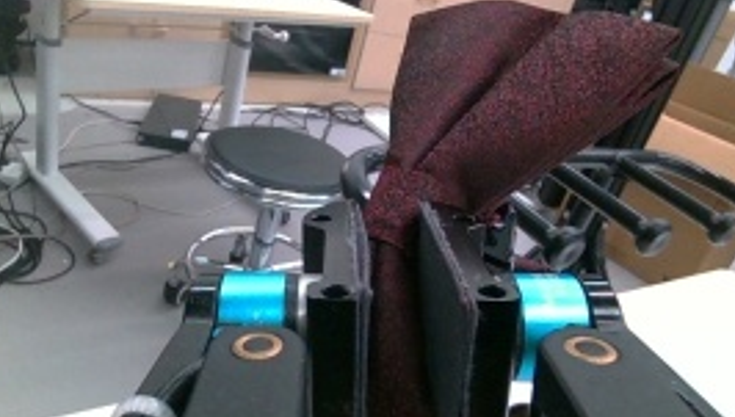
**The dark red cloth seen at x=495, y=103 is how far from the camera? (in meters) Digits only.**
0.115

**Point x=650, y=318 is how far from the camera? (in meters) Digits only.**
0.539

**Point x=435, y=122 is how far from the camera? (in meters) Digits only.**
0.124

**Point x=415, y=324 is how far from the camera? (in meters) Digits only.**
0.096

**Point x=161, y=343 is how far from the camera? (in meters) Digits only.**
1.260

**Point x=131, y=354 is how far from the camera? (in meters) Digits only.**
1.203

